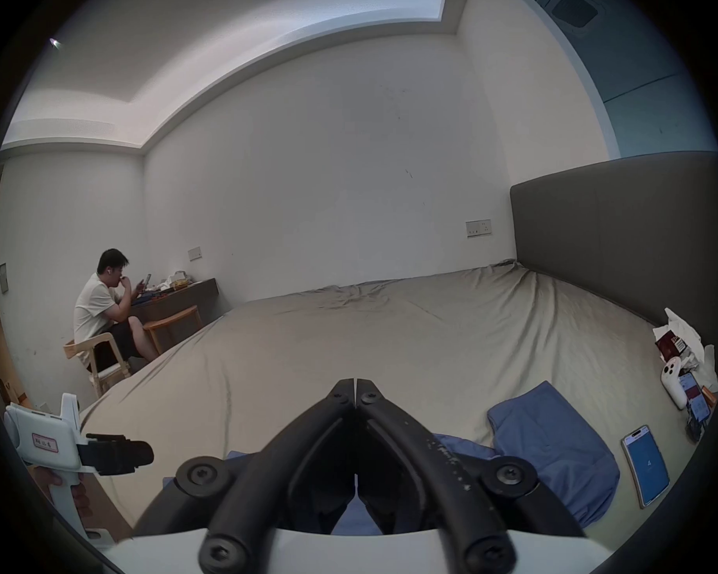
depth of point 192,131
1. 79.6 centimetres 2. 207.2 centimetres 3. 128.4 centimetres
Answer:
3
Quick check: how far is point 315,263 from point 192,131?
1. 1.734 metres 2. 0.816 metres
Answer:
1
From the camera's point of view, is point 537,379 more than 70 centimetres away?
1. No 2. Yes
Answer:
1
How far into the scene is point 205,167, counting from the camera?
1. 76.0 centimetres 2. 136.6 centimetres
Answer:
2
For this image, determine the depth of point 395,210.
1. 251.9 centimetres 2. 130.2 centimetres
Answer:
2
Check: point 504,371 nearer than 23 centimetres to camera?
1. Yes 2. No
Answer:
2
